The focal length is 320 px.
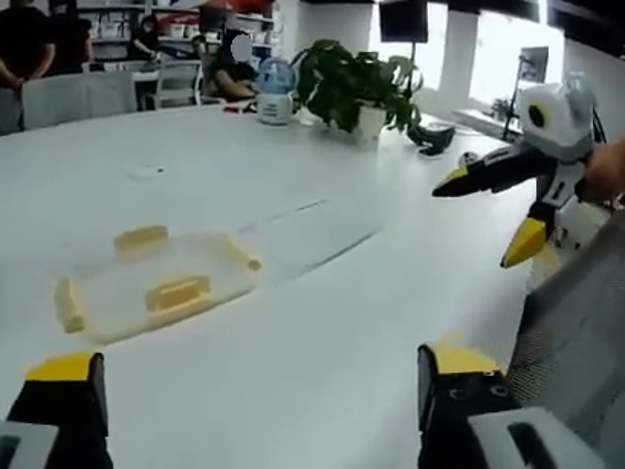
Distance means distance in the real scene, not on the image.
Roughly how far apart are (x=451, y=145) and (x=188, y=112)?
0.97 meters

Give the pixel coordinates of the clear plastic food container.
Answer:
[158, 283]

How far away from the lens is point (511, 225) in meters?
0.56

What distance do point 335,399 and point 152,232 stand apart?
0.24 metres

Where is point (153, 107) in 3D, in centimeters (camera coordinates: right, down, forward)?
(-150.4, -121.0, 266.5)

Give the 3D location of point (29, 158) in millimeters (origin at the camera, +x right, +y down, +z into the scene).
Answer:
(-636, -161, 512)

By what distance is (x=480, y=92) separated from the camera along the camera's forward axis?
463.5cm

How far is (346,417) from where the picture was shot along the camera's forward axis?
20.9 centimetres

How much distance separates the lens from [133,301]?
0.26m

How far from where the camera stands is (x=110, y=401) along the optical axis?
0.18 m

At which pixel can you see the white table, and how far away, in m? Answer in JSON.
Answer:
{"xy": [271, 327], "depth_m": 0.276}

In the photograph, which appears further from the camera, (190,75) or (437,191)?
(190,75)

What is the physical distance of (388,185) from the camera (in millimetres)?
632

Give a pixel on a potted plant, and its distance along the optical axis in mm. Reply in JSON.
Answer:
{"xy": [361, 90], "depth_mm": 777}

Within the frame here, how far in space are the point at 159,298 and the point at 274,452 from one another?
151 mm

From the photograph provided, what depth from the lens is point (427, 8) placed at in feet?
5.68

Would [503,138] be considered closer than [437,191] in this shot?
No

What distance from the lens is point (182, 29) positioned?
4.17m

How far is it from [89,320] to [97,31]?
5.14m

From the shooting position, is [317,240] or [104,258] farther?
[317,240]
